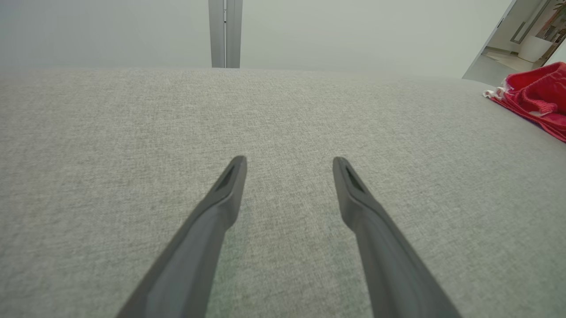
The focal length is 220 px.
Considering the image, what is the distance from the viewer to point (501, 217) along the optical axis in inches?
5.67

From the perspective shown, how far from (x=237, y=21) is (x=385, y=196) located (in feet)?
1.755

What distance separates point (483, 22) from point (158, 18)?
3.513 ft

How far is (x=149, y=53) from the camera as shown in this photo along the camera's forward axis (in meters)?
0.494

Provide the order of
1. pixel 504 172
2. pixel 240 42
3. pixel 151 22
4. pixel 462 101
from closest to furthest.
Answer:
pixel 504 172 → pixel 462 101 → pixel 151 22 → pixel 240 42

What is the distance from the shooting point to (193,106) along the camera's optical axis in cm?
18.3

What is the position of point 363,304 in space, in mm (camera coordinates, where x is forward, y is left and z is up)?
(92, -35, -67)

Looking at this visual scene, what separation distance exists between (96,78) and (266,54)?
0.454m

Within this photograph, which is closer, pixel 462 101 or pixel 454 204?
pixel 454 204

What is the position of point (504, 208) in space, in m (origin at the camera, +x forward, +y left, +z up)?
(0.151, -0.163, -0.042)

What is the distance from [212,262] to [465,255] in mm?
137

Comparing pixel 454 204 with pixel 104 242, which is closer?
pixel 104 242

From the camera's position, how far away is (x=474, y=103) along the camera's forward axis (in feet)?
1.053

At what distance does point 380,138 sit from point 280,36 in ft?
1.597

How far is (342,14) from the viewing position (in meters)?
0.580

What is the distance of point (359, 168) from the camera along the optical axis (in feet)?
0.508

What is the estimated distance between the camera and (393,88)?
30.5cm

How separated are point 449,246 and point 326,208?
0.074 meters

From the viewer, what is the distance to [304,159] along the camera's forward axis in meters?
0.153

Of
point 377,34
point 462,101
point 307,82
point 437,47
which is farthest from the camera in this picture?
point 437,47

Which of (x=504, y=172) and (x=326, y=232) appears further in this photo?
(x=504, y=172)

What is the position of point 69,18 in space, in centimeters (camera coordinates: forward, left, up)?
(40.6, 42.6, 26.7)

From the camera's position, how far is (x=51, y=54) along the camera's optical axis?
1.414 feet
